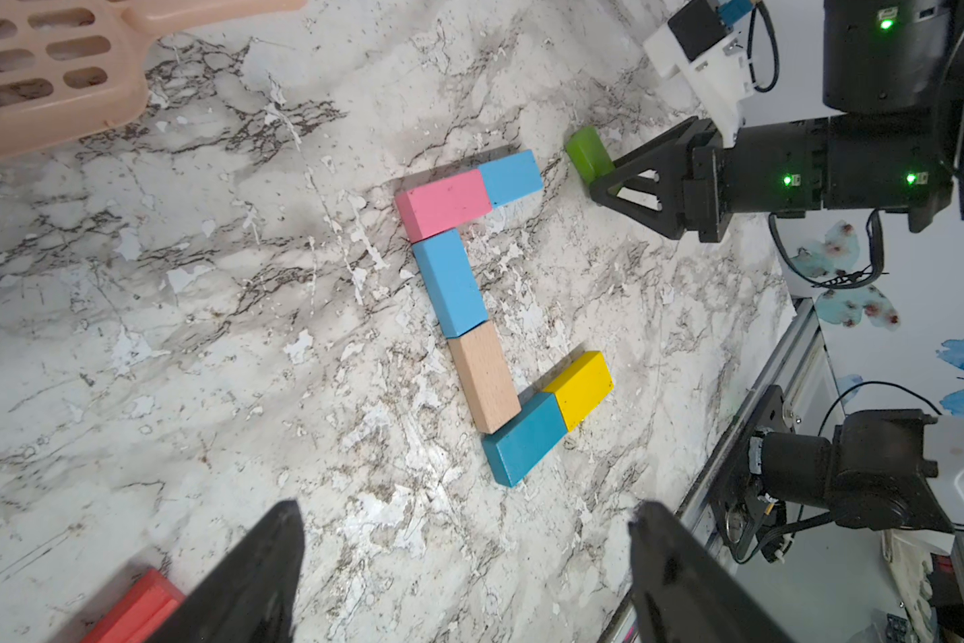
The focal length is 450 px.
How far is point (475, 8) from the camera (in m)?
0.345
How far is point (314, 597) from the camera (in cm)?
22.0
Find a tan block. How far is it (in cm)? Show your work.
Pixel: (479, 353)
Edge pixels: (470, 331), (501, 426)
Size in the image = √((501 - 470)² + (426 - 331)²) = 100 px
True size ≈ 5.9 cm
Distance = focal length · true size / size in the image = 450 · 5.9 / 100 = 26.6 cm
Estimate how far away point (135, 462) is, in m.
0.188
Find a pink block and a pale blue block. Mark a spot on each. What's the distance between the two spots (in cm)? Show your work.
Pink block: pixel (447, 201), depth ≈ 28.4 cm
Pale blue block: pixel (442, 258), depth ≈ 27.5 cm
Gap in the image plane ≈ 3.3 cm
Depth gap = 28.4 - 27.5 = 0.9 cm
Distance = √(gap in the image plane² + depth gap²) = √(3.3² + 0.9²) = 3.4 cm
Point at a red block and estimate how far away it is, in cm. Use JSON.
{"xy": [151, 600], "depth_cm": 17.2}
